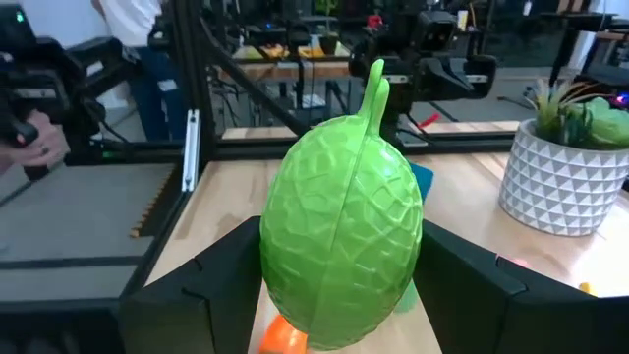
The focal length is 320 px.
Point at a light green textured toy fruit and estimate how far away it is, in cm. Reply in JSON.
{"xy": [341, 224], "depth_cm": 7.8}
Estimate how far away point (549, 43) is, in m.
4.299
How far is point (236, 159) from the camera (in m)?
0.640
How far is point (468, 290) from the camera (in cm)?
7.2
